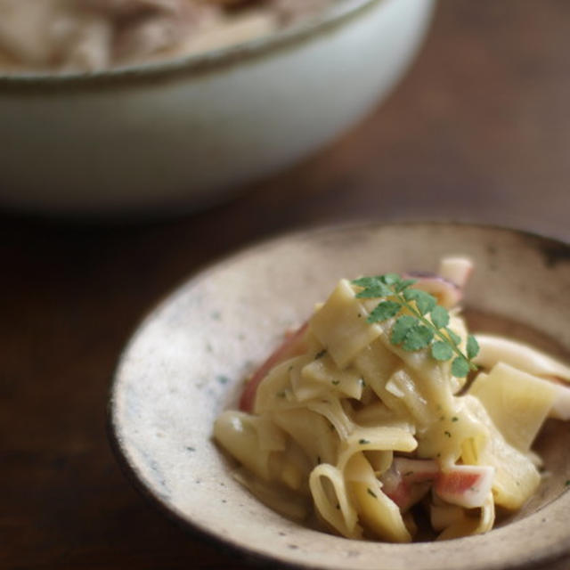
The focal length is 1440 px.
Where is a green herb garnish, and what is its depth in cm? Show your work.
Position in the image: (417, 321)
Endpoints: (361, 277), (476, 369)
Size in the image = √((476 - 361)² + (369 - 277)²) = 147 px
Real size ≈ 4.3 cm
Distance from the camera = focal length · real size / size in the image = 1440 · 4.3 / 147 = 42.1 cm
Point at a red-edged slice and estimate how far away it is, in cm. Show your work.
Position in the image: (272, 361)
Endpoints: (240, 408), (308, 323)
Size in the image = √((308 - 240)² + (408 - 323)²) = 109 px
Real size ≈ 3.4 cm
Distance from the camera = focal length · real size / size in the image = 1440 · 3.4 / 109 = 44.9 cm
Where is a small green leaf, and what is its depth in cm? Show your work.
Position in the image: (375, 291)
Endpoints: (356, 295), (390, 289)
Size in the image = √((390 - 356)² + (295 - 289)²) = 35 px
Real size ≈ 1.0 cm
Distance from the camera = focal length · real size / size in the image = 1440 · 1.0 / 35 = 41.1 cm
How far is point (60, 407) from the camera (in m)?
0.517
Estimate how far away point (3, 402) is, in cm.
52.2
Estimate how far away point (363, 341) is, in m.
0.419
